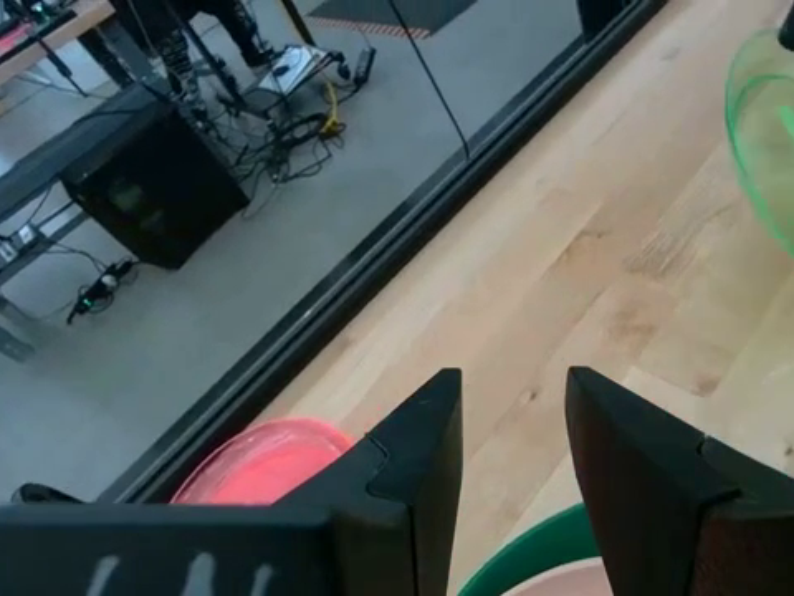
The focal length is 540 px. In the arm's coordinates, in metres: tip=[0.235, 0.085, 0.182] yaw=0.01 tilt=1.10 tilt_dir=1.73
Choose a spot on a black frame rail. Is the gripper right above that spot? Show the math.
Black frame rail: pixel (424, 216)
Spot straight below the gripper: below the image
Gap right in the image ≈ -0.096 m
Gap up in the image ≈ 0.302 m
Image right, in the arm's axes = (cos(yaw), sin(yaw)) = (cos(0.01), sin(0.01)) = (1.000, 0.010)
Image up, in the arm's axes = (-sin(yaw), cos(yaw)) = (-0.010, 1.000)
Move = gap right * image right + gap up * image up = -0.096 * (1.000, 0.010) + 0.302 * (-0.010, 1.000) = (-0.099, 0.301) m
Target = tip + move = (0.235, 0.085) + (-0.099, 0.301) = (0.136, 0.386) m
Length of the move = sqrt((-0.099)^2 + 0.301^2) = 0.317 m
Lined up (within 0.02 m)? 0.317 >= 0.02, so no
